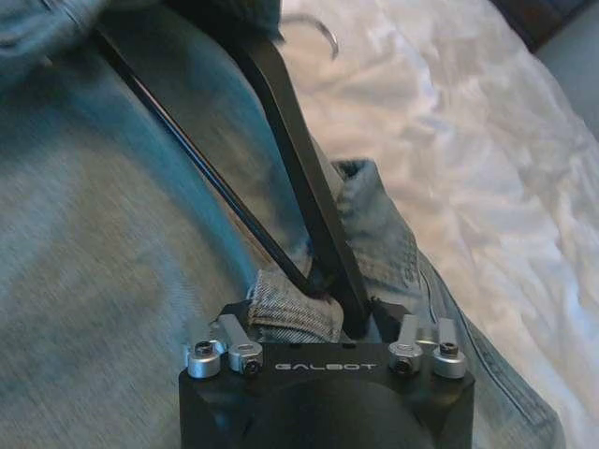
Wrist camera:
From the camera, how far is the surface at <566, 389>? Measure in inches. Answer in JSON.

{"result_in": 14.8}

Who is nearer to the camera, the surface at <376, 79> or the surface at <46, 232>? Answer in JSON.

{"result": "surface at <46, 232>"}

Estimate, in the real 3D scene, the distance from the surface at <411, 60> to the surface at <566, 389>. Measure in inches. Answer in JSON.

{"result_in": 18.2}

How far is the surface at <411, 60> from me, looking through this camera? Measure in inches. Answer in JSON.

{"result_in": 21.4}

